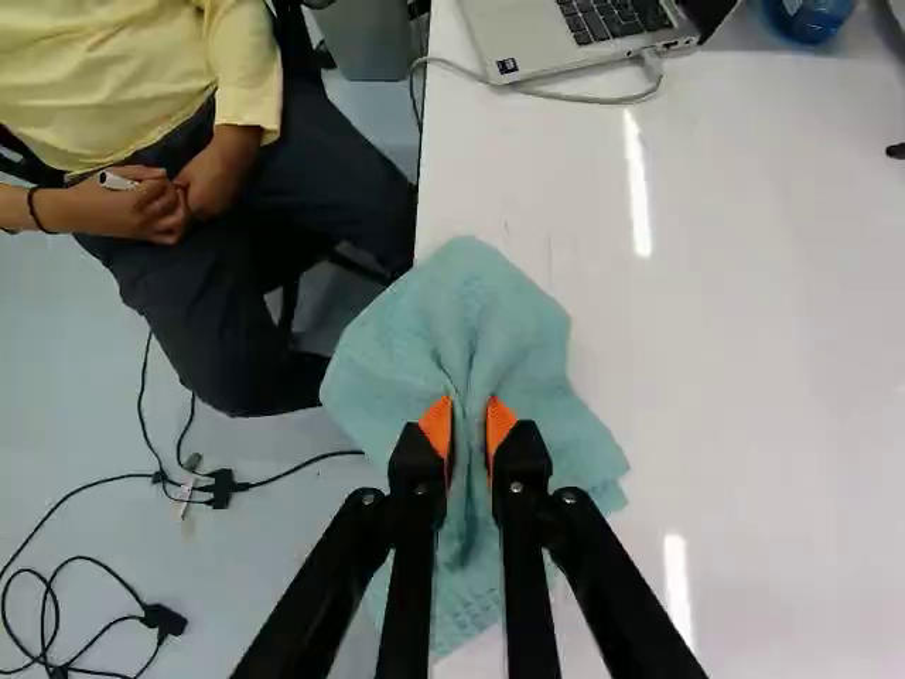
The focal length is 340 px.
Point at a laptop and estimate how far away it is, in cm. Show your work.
Location: (526, 38)
Edges: (475, 42), (703, 42)
Span in pixels = 703 - 475 = 228 px
Real span ≈ 23.5 cm
Depth = focal length × real span / span in pixels = 340 × 23.5 / 228 = 35.0 cm
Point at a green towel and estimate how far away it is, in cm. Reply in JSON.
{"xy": [403, 354], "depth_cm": 18.6}
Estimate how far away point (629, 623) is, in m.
0.084
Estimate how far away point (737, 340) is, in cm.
26.2
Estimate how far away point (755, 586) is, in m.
0.215
